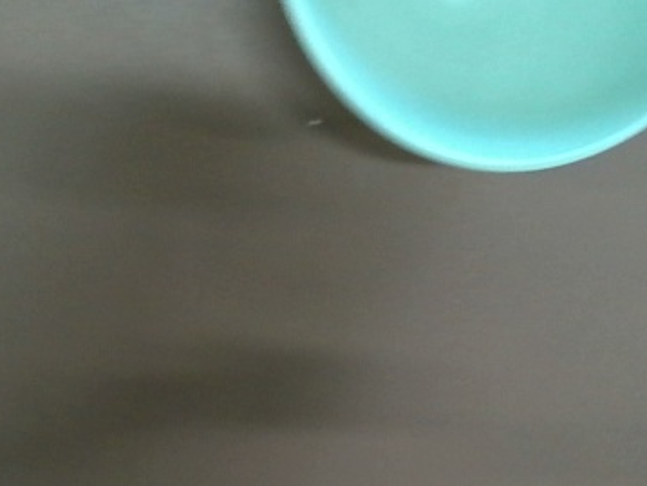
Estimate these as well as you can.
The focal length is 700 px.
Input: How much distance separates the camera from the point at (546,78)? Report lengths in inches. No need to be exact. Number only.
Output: 9
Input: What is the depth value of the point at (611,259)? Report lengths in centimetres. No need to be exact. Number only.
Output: 28
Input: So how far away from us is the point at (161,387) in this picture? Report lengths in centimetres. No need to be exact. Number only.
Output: 26
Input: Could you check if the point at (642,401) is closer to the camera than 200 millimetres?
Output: no
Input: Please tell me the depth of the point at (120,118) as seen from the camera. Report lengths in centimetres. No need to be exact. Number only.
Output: 23
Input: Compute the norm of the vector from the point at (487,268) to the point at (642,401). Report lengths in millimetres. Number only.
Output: 96
